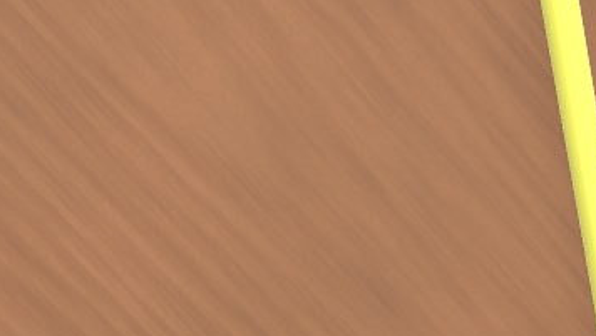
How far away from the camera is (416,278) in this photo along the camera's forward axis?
15.6cm

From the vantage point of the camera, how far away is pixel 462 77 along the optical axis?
0.148 metres

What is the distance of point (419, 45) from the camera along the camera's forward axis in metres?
0.146

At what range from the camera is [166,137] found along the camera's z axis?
0.480ft

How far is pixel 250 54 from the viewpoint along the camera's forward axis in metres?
0.144

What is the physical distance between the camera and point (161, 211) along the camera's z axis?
0.491 feet

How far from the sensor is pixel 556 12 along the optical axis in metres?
0.141
